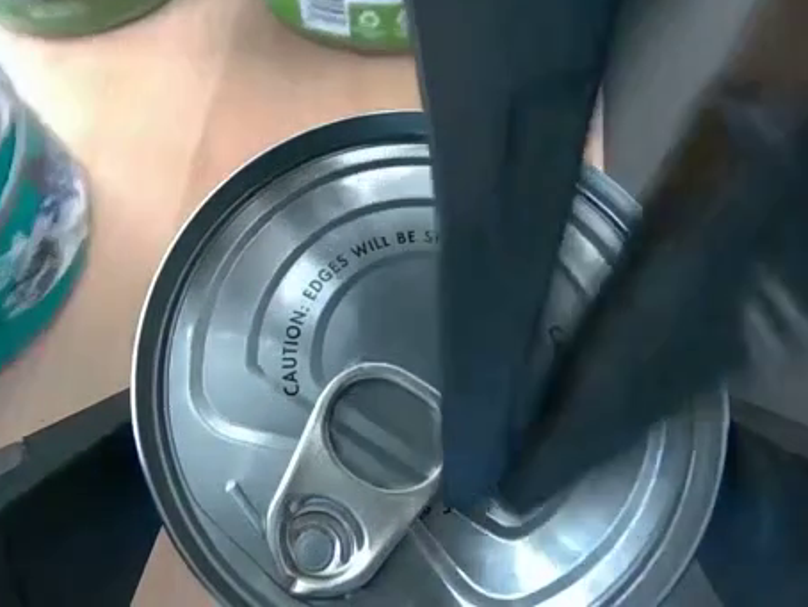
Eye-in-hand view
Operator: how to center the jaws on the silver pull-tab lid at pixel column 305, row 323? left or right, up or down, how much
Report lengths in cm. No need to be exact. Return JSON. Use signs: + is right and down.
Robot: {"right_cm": -2, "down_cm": -2}
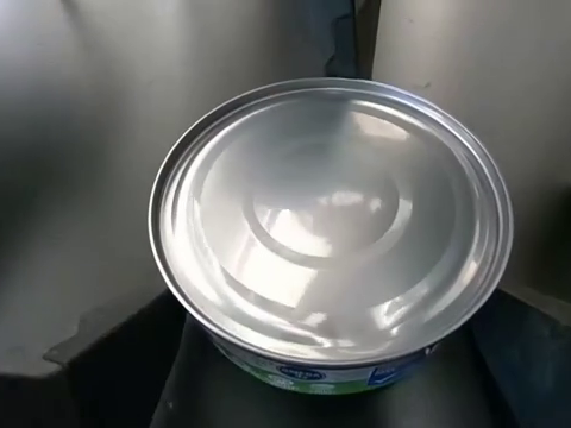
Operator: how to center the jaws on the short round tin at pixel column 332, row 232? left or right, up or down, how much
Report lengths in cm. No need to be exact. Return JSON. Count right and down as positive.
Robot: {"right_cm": 0, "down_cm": -2}
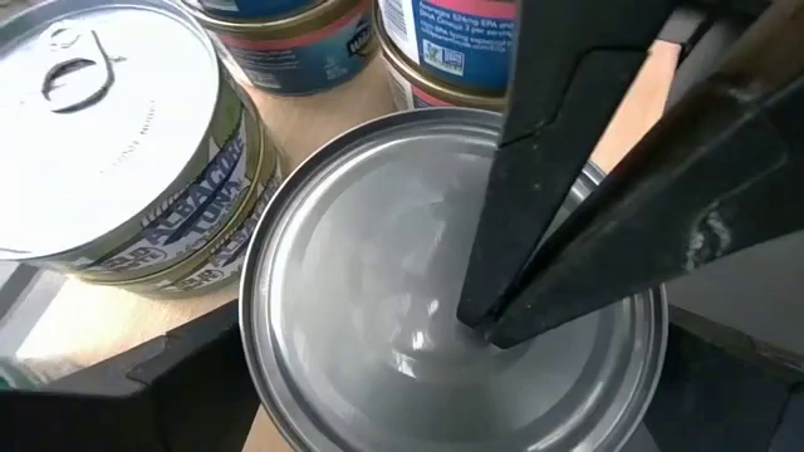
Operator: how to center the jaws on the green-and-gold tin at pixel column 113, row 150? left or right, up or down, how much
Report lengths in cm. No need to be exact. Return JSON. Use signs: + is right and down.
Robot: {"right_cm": -9, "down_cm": -4}
